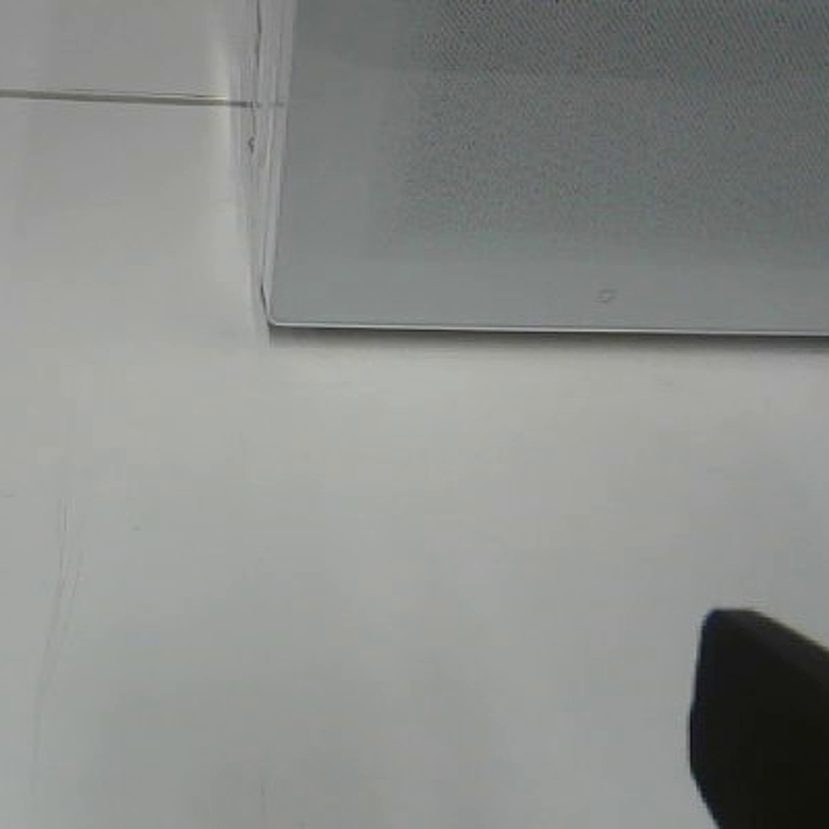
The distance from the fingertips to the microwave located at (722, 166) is 43 cm.
